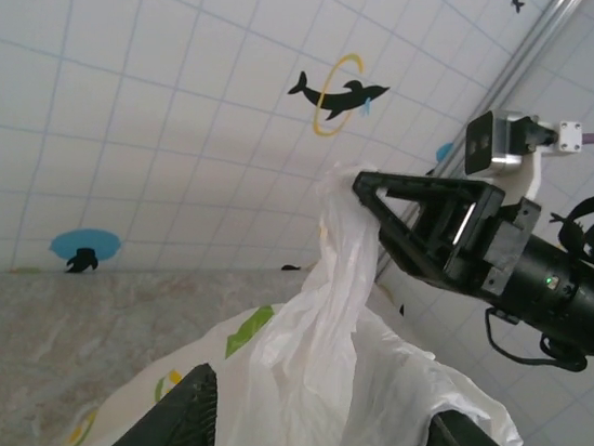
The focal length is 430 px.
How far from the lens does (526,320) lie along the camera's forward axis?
0.279m

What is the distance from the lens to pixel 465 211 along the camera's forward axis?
0.841ft

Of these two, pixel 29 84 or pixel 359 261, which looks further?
pixel 29 84

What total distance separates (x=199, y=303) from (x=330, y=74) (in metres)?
0.385

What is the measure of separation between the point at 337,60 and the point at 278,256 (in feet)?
1.217

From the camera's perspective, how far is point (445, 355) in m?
0.858

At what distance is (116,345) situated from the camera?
509mm

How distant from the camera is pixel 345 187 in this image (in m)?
0.283

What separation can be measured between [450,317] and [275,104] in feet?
1.853

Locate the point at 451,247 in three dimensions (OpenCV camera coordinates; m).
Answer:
(0.093, 0.015, 0.253)

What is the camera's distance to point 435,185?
10.37 inches

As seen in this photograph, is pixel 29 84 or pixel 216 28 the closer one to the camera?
pixel 29 84

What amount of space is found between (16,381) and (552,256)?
0.497 m

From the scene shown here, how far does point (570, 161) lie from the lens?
718 millimetres

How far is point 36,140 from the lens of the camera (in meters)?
0.466

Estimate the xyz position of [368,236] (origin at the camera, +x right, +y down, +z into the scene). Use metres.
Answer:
(0.047, 0.009, 0.277)

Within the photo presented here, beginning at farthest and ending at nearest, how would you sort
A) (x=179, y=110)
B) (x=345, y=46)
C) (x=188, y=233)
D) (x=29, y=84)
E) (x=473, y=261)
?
(x=188, y=233)
(x=345, y=46)
(x=179, y=110)
(x=29, y=84)
(x=473, y=261)

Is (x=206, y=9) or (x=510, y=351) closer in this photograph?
(x=206, y=9)

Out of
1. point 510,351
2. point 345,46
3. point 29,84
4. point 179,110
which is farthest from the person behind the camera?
point 510,351

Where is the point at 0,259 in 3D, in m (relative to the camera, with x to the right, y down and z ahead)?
(-0.376, 0.046, 0.531)

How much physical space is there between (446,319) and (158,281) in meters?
0.577

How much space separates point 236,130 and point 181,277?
24.6 centimetres

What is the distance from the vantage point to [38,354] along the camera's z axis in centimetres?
45.7
